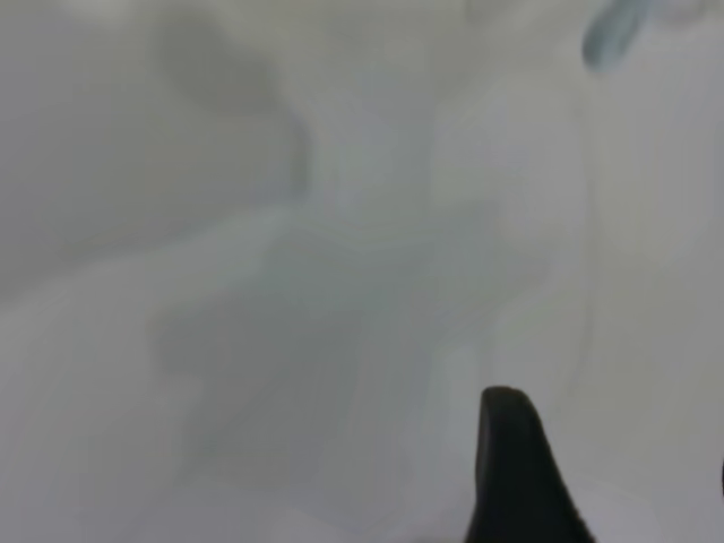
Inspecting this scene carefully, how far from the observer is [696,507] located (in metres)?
0.53

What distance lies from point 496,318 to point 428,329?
0.121 ft

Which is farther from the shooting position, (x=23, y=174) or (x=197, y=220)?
(x=197, y=220)

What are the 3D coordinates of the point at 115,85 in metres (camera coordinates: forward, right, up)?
(0.168, -0.061, 0.047)

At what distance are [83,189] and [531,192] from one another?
16.5 cm

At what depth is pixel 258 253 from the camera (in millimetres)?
211

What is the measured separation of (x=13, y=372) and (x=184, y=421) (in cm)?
5.6

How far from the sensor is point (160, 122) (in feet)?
0.58

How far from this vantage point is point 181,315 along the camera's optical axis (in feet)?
0.67

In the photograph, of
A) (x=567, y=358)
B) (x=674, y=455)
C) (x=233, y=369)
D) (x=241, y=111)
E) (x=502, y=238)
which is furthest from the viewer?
(x=674, y=455)

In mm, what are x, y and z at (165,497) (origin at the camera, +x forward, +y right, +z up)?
(231, -67, -72)

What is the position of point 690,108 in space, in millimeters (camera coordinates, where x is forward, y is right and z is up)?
(305, 140, 75)

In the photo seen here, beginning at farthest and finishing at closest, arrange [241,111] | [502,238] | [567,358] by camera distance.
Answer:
[567,358], [502,238], [241,111]

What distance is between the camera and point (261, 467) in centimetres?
25.0

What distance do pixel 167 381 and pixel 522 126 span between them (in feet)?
0.49

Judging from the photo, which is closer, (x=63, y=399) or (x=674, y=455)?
(x=63, y=399)

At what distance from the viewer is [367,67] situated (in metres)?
0.20

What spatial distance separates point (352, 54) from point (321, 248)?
0.06 meters

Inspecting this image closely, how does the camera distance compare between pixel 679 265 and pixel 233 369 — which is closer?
pixel 233 369

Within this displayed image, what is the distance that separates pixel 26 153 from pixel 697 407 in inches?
16.60

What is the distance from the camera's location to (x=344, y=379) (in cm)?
25.5

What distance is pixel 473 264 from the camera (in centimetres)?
26.9

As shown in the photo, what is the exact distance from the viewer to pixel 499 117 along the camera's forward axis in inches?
9.57
